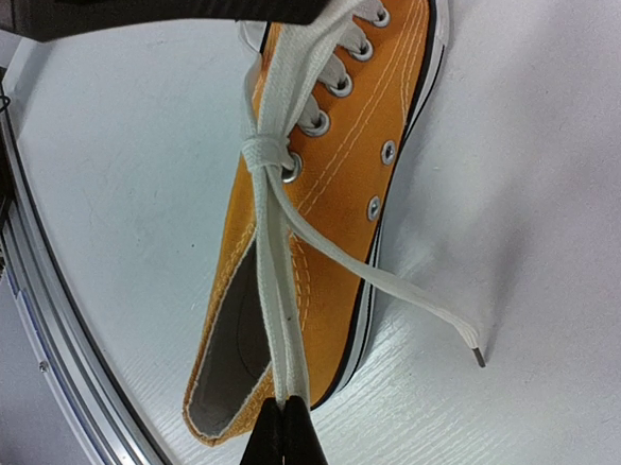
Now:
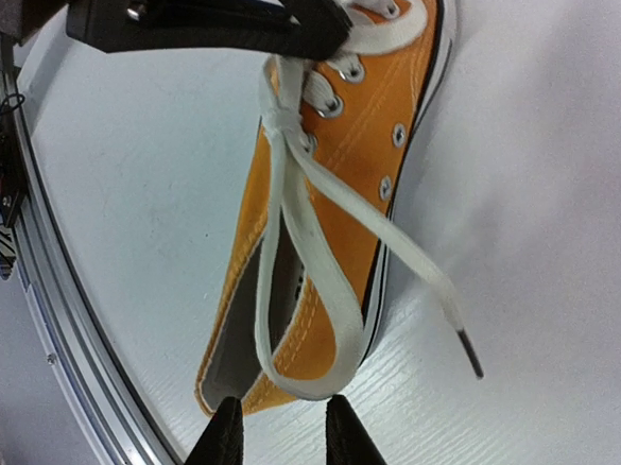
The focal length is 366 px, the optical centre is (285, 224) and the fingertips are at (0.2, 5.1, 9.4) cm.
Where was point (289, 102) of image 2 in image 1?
[272, 127]
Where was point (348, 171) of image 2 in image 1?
[336, 194]
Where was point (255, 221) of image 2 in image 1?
[237, 240]
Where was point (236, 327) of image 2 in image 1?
[221, 348]
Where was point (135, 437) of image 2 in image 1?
[127, 444]
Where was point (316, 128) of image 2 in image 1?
[302, 148]
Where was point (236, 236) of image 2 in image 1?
[220, 255]
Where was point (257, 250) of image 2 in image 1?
[239, 270]
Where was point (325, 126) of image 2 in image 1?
[311, 145]
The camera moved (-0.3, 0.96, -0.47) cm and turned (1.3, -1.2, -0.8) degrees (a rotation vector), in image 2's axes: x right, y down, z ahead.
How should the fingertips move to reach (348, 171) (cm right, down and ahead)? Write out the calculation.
Match in image 1: (336, 194)
Lens distortion: small
Without the rotation = (336, 194) rotated by (-1.3, 1.2, 0.8) degrees = (344, 203)
Disparity in y = 203 - 171 = 32 px
Pixels from centre = 203 - 224 = -21 px
Depth = (focal length × move down - pixels from centre × move ahead) / disparity = (366 × 0.96 - (-21) × (-0.47)) / 32 = (351.36 - 9.87) / 32 = 341.49 / 32 = 10.7 cm
Right of the camera = (x - centre x) × depth / focal length = (348 - 285) × 10.7 / 366 = 1.8 cm
Down from the camera = (y - centre y) × depth / focal length = (171 - 224) × 10.7 / 366 = -1.5 cm
Offset = (right, down, depth) - fingertips = (1.8, -1.5, 10.7) - (0.2, 5.1, 9.4) = (1.6, -6.6, 1.3) cm
Between the fingers? no
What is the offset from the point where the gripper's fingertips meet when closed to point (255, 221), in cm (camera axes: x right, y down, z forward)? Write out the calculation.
Match in image 1: (237, 240)
Lens distortion: small
Without the rotation = (237, 240) rotated by (-1.3, 1.2, 0.8) degrees = (244, 248)
Disparity in y = 248 - 221 = 27 px
Pixels from centre = 248 - 224 = 24 px
Depth = (focal length × move down - pixels from centre × move ahead) / disparity = (366 × 0.96 - 24 × (-0.47)) / 27 = (351.36 - (-11.28)) / 27 = 362.64 / 27 = 13.4 cm
Right of the camera = (x - centre x) × depth / focal length = (255 - 285) × 13.4 / 366 = -1.1 cm
Down from the camera = (y - centre y) × depth / focal length = (221 - 224) × 13.4 / 366 = -0.1 cm
Offset = (right, down, depth) - fingertips = (-1.1, -0.1, 13.4) - (0.2, 5.1, 9.4) = (-1.3, -5.2, 4.0) cm
Between the fingers? no
